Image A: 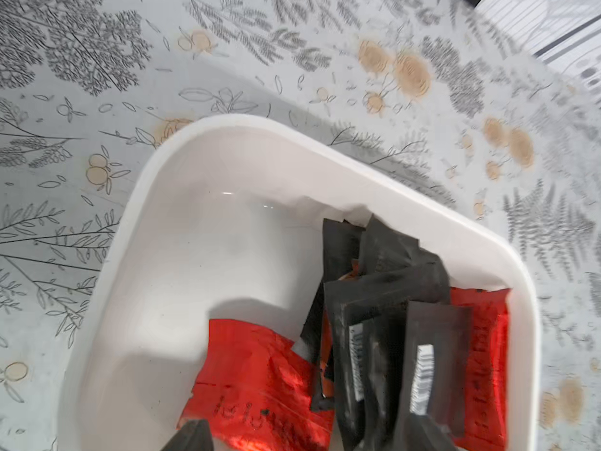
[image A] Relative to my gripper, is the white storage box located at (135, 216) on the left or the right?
left
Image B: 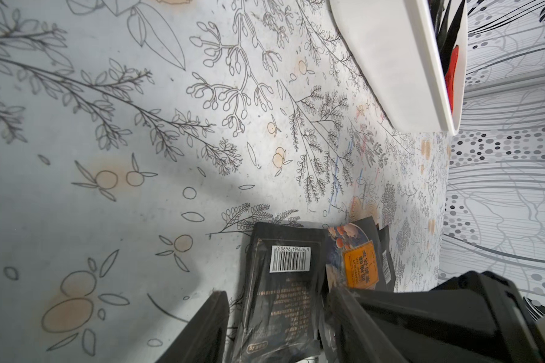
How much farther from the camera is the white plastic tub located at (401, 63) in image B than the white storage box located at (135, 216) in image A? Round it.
0.05m
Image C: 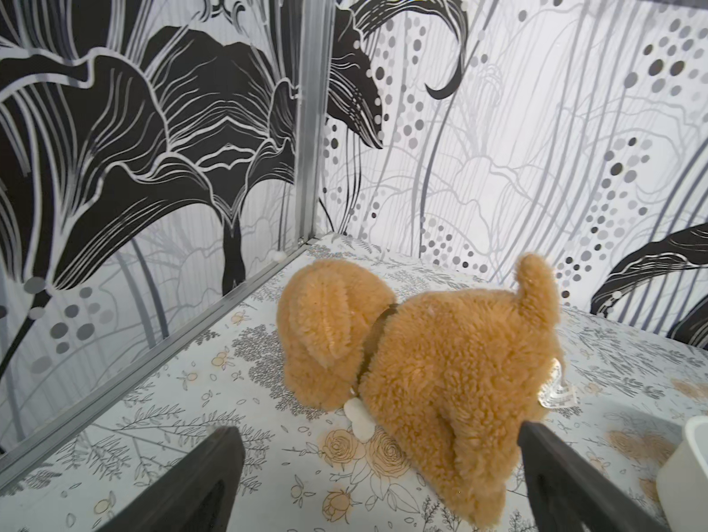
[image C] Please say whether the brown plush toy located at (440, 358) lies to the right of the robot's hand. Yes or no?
yes
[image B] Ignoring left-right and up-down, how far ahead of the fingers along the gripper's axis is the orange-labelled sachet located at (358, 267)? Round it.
0.07m
